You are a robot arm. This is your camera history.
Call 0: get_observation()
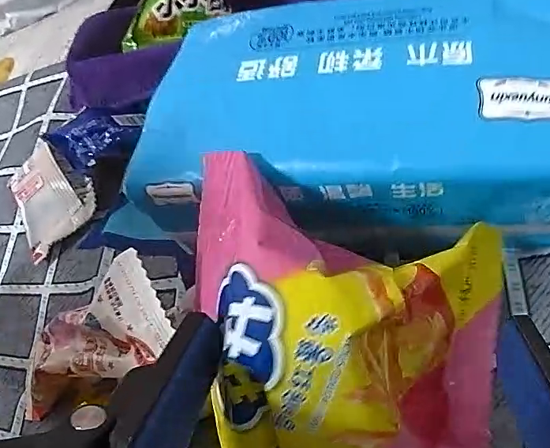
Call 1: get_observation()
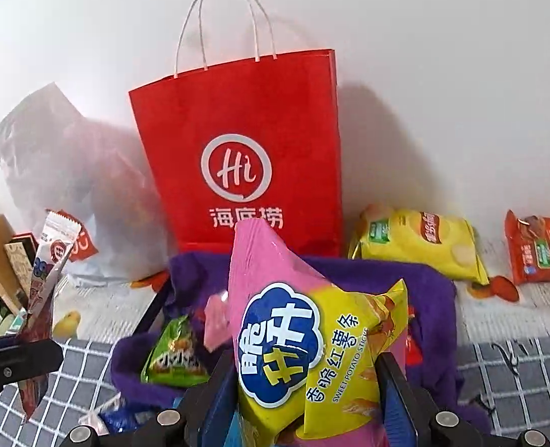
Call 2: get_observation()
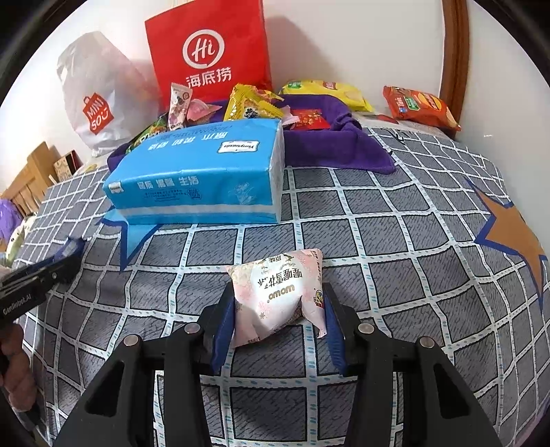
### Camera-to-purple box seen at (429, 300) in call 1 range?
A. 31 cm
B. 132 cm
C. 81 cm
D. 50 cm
A

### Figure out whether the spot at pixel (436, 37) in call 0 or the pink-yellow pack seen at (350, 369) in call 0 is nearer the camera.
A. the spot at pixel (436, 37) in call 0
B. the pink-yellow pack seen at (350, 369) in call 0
B

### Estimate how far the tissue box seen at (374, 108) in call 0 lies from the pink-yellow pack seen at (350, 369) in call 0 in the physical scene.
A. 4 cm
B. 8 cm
B

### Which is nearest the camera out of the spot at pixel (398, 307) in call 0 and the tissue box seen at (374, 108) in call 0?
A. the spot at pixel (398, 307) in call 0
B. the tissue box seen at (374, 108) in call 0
A

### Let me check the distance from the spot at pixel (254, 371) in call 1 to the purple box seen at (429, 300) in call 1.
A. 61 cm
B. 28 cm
B

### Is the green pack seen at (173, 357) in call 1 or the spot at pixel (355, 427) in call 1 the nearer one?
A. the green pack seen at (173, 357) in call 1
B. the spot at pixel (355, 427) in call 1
B

